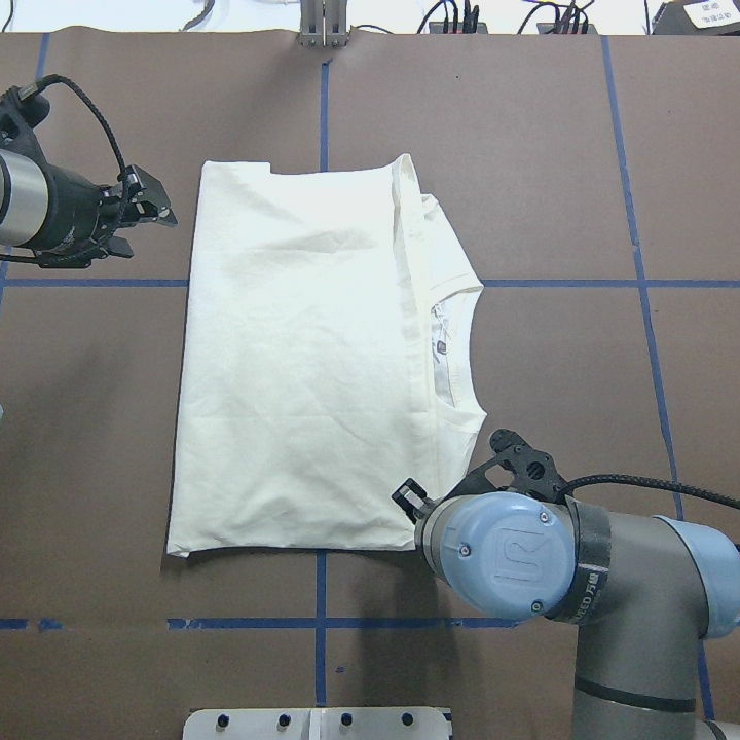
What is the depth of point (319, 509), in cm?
78.6
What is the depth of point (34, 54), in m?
1.023
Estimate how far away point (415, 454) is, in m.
0.817
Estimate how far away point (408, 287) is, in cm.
88.1
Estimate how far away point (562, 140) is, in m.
0.979
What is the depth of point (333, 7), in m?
0.969
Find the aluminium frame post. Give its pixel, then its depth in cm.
(323, 24), 99.2 cm
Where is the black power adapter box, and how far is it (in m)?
(673, 17), 1.122 m
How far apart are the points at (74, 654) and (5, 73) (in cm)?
78.6
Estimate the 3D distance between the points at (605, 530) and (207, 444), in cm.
46.3
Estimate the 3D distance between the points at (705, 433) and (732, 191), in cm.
34.3
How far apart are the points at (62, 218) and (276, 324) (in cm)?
31.8
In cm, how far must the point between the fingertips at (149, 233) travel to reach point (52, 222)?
16.9
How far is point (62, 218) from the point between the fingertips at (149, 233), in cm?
17.0
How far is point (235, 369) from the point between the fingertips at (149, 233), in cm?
18.3
